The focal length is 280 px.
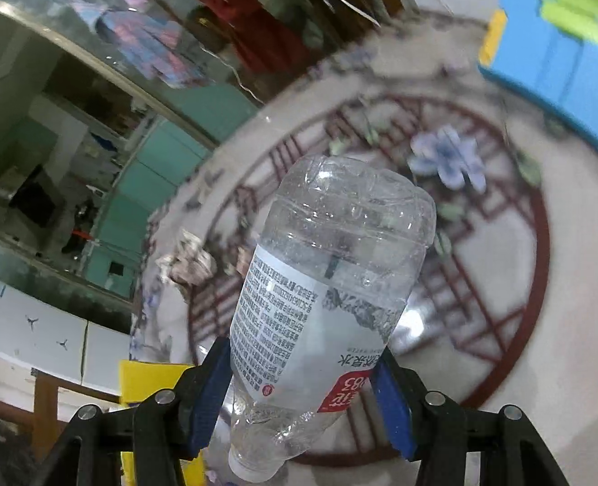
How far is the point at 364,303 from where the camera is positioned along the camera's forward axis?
0.276ft

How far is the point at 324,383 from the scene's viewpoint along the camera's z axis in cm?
9.0

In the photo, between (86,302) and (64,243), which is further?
(64,243)

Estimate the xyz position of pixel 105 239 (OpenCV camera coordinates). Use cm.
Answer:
(-165.0, -7.2, 199.7)

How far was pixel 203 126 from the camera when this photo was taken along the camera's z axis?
107.4 cm

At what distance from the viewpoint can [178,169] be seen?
2.54m

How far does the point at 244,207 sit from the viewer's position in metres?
0.41

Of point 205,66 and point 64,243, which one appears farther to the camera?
point 64,243

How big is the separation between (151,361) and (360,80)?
57.3cm

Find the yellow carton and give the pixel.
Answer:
(151, 386)

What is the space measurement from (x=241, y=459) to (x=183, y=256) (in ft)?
0.95

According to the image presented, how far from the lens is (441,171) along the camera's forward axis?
9.09 inches

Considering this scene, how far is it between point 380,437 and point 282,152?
38.8 centimetres

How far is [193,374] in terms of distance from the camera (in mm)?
86

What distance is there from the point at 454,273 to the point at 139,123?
333.1 centimetres

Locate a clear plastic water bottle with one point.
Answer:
(328, 300)

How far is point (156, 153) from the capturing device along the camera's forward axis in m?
2.34

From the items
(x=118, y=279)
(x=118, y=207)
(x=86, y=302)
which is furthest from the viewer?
(x=118, y=207)

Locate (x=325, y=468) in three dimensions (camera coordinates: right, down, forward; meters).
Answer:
(0.021, 0.174, 0.166)
